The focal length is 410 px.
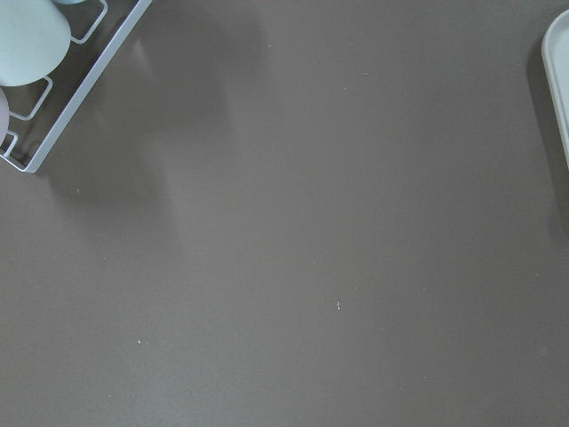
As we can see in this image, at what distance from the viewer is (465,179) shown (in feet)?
1.184

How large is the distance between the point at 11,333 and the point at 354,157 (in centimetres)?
36.5

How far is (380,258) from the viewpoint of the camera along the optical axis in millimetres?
366

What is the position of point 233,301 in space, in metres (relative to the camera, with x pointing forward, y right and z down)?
(0.377, -0.047, 0.078)

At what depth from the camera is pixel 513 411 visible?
0.356 m

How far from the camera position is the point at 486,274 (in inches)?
14.13

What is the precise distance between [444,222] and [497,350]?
0.390 feet

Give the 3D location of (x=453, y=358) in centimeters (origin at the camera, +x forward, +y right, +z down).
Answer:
(36.1, 14.7, 12.4)

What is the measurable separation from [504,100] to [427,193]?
104mm

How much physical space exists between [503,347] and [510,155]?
166mm

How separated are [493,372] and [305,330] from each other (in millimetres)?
167

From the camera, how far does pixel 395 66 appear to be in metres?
0.366

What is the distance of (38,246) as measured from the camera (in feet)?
1.288

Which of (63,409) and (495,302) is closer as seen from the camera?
(495,302)

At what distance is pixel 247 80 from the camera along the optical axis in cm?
37.7

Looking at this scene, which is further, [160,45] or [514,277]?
[160,45]

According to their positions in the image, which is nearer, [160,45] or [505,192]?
[505,192]

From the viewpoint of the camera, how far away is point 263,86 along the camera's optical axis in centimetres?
37.6

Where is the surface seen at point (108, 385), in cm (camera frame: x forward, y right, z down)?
(38.6, -16.5, 15.9)

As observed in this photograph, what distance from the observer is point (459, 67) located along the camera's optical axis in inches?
14.24

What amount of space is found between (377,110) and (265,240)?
15.3cm
